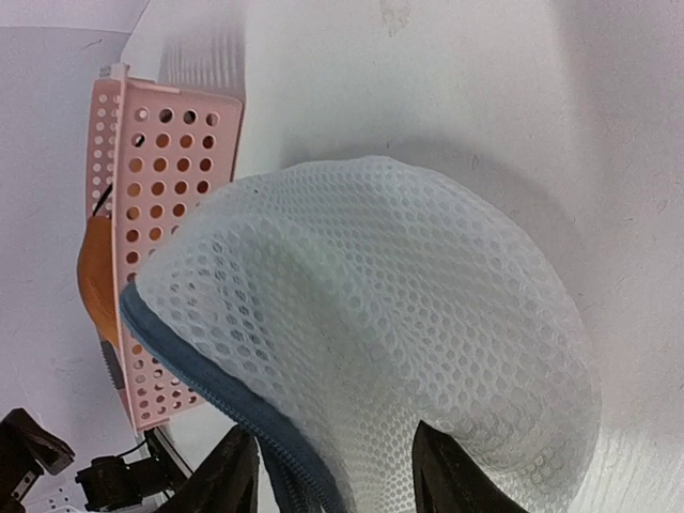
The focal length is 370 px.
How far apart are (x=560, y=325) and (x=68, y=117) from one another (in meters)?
0.755

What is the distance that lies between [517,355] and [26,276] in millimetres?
711

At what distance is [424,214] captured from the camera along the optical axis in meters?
0.107

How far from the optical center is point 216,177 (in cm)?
23.1

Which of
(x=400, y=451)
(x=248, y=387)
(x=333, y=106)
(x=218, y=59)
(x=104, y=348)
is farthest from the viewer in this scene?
(x=104, y=348)

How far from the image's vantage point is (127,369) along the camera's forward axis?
0.234 metres

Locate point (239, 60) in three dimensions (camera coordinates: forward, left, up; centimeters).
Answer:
(22.4, 6.6, 13.6)

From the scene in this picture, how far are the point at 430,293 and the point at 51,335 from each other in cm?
69.2

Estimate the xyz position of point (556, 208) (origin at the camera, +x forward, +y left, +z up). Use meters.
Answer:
(0.100, -0.069, 0.015)

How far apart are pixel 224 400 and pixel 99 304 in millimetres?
232

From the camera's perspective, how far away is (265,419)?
75mm

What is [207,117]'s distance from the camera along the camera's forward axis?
211 mm

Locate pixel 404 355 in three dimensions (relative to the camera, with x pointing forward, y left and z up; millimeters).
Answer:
(101, -20, -28)

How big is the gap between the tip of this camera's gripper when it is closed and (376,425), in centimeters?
1.5

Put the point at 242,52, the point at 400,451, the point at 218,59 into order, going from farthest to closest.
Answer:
the point at 218,59 → the point at 242,52 → the point at 400,451

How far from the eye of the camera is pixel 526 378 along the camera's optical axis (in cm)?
8.8

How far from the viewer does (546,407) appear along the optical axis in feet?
0.282

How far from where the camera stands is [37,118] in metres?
0.480

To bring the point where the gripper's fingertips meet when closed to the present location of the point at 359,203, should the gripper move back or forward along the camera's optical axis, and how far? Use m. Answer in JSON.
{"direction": "forward", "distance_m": 0.022}

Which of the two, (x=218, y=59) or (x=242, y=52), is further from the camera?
(x=218, y=59)

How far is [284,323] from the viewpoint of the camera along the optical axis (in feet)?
0.301

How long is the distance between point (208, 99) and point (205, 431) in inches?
13.17

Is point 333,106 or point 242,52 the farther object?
point 242,52

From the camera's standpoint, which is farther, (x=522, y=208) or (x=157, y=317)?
(x=522, y=208)

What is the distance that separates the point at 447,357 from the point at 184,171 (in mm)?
189

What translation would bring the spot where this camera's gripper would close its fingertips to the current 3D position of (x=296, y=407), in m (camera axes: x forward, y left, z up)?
(-0.014, 0.009, 0.016)

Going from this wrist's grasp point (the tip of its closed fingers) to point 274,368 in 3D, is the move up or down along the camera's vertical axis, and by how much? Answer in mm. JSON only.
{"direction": "up", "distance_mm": 25}
